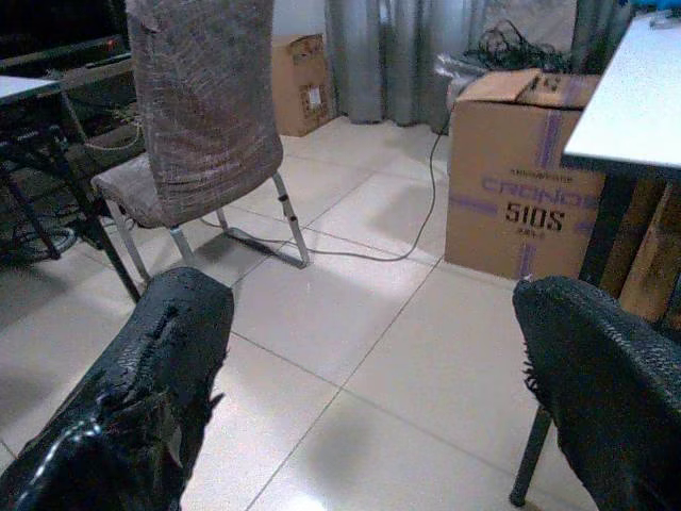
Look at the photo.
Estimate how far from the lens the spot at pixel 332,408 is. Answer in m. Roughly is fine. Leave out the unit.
1.00

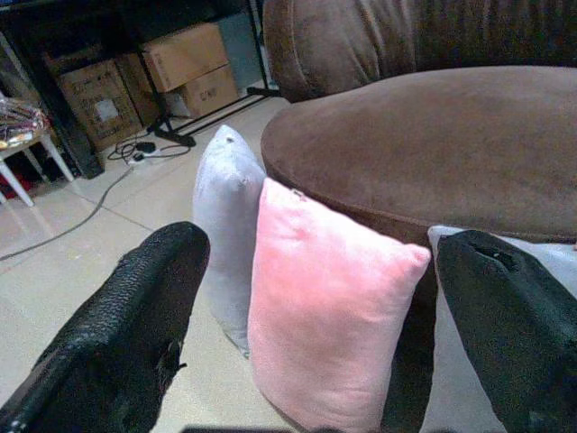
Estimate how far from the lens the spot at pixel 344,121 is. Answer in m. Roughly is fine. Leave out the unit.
0.57

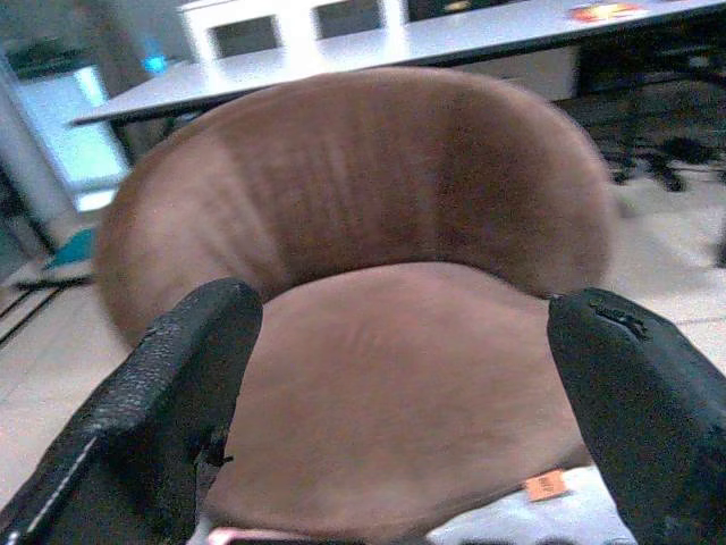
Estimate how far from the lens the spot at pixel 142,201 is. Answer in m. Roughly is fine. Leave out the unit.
0.75

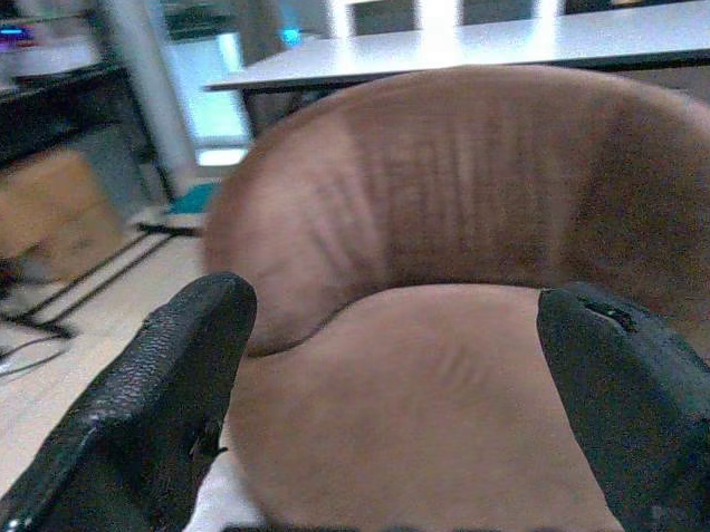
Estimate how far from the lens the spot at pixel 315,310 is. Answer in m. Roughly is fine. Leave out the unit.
0.77

